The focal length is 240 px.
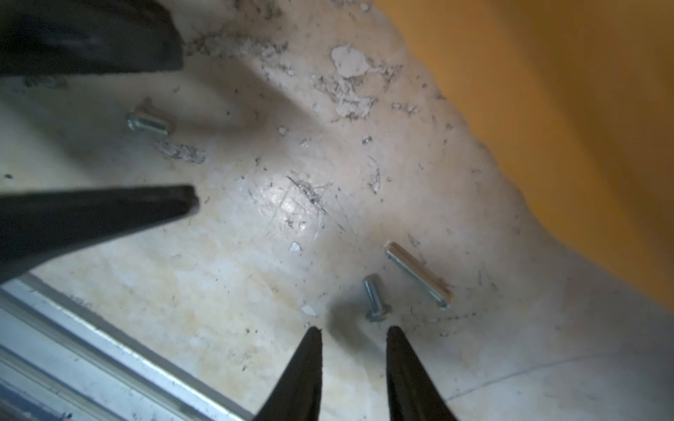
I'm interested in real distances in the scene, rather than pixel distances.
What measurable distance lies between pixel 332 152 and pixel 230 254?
59 millimetres

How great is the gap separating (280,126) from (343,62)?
0.099 feet

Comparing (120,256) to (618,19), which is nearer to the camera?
(618,19)

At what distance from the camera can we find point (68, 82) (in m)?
0.088

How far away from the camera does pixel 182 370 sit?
11.6 centimetres

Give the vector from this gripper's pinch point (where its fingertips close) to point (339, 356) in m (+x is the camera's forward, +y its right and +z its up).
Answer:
(0.014, -0.001, -0.013)

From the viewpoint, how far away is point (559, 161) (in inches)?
3.28

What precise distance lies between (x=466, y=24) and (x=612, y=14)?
42 mm

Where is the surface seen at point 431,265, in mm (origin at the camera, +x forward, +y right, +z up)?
(96, 37, -22)

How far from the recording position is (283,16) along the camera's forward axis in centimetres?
7.9

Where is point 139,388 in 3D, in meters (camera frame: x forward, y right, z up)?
(0.119, -0.101, -0.085)

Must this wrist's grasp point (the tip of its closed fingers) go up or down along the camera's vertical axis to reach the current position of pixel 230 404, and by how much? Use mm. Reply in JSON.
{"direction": "down", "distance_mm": 42}

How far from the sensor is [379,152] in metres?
0.088

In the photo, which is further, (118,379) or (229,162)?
(118,379)

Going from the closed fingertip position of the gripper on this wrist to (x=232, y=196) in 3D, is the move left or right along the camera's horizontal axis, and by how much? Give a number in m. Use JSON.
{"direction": "left", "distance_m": 0.044}

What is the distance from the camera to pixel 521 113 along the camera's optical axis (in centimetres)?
8.0

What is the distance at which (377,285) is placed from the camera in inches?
3.93

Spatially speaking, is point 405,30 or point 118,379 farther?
point 118,379

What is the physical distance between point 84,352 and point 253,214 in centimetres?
11.2

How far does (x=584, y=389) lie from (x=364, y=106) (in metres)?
0.151

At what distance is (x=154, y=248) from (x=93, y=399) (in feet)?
0.299

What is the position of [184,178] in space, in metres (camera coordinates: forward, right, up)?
(0.094, -0.062, 0.011)

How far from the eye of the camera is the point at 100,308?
0.110 m

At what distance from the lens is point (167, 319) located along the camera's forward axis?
0.110m

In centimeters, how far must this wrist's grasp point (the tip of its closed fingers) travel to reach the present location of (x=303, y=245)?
4.0
